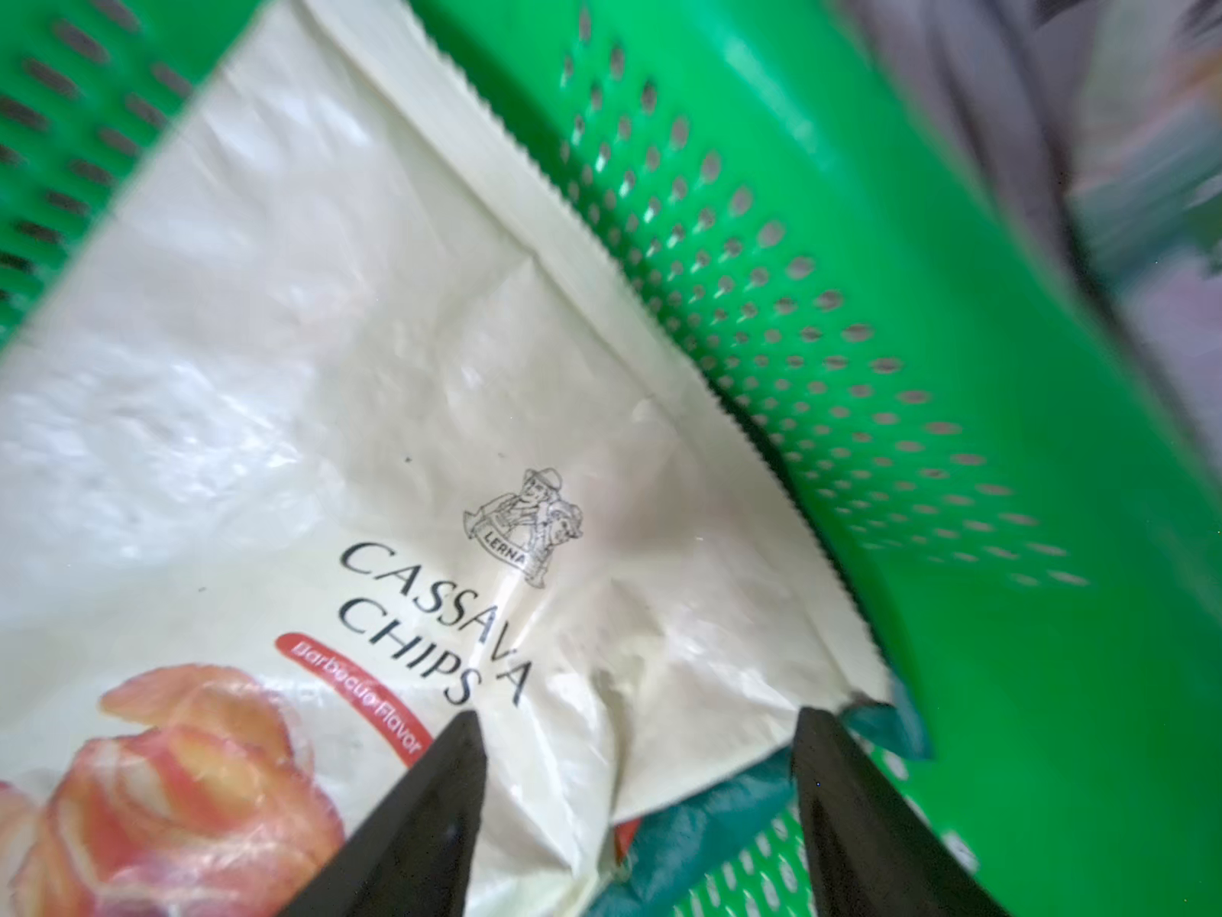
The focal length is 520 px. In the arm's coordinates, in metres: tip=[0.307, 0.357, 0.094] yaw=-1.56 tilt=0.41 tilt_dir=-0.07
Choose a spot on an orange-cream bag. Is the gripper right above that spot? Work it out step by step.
Orange-cream bag: at (338, 482)
Going straight down, the gripper lands at: (642, 635)
Error right in the image ≈ -0.067 m
Error up in the image ≈ 0.043 m
Image right, in the arm's axes = (cos(yaw), sin(yaw)) = (cos(-1.56), sin(-1.56)) = (0.011, -1.000)
Image up, in the arm's axes = (-sin(yaw), cos(yaw)) = (1.000, 0.011)
Move = error right * image right + error up * image up = -0.067 * (0.011, -1.000) + 0.043 * (1.000, 0.011) = (0.042, 0.067) m
Target = tip + move = (0.307, 0.357) + (0.042, 0.067) = (0.349, 0.424) m
Length of the move = sqrt(0.042^2 + 0.067^2) = 0.079 m
Lined up (within 0.02 m)? 0.079 >= 0.02, so no
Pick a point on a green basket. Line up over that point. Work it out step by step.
Green basket: at (1092, 628)
Going straight down, the gripper lands at: (642, 635)
Error right in the image ≈ 0.084 m
Error up in the image ≈ 0.019 m
Image right, in the arm's axes = (cos(yaw), sin(yaw)) = (cos(-1.56), sin(-1.56)) = (0.011, -1.000)
Image up, in the arm's axes = (-sin(yaw), cos(yaw)) = (1.000, 0.011)
Move = error right * image right + error up * image up = 0.084 * (0.011, -1.000) + 0.019 * (1.000, 0.011) = (0.020, -0.084) m
Target = tip + move = (0.307, 0.357) + (0.020, -0.084) = (0.327, 0.273) m
Length of the move = sqrt(0.020^2 + (-0.084)^2) = 0.086 m
Already lined up (within 0.02 m)? 0.086 >= 0.02, so no
